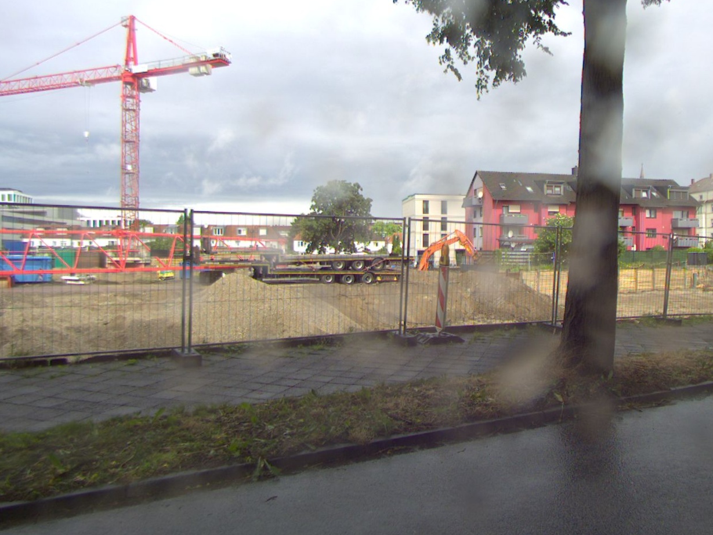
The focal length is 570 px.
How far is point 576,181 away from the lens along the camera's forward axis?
6632 millimetres

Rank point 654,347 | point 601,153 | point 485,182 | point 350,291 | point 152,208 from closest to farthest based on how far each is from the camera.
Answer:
point 601,153 → point 152,208 → point 654,347 → point 350,291 → point 485,182

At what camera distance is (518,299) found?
38.4 metres

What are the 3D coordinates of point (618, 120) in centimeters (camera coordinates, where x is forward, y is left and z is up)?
(658, -314, 169)

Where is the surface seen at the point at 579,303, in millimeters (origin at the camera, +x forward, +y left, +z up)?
(6643, -2677, -410)

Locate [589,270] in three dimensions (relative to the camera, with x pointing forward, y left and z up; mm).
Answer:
(6565, -2767, -38)

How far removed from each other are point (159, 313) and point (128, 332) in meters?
1.19

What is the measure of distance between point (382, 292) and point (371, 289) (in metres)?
0.73

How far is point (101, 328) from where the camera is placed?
1978cm

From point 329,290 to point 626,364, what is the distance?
1127 inches

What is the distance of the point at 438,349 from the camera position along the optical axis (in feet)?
30.7

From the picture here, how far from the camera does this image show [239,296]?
2056 centimetres

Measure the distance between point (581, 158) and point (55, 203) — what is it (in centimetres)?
631

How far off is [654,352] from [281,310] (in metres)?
13.9

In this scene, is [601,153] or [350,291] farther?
[350,291]

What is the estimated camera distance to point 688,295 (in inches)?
2006

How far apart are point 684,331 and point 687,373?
13.4 ft

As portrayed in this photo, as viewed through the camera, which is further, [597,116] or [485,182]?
[485,182]

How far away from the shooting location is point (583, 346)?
21.6ft

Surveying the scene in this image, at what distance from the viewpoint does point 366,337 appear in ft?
30.9

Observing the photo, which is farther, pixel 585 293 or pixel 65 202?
pixel 65 202

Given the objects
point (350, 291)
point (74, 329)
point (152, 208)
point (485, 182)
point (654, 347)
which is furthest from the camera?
point (485, 182)

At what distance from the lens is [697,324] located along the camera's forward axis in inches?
450
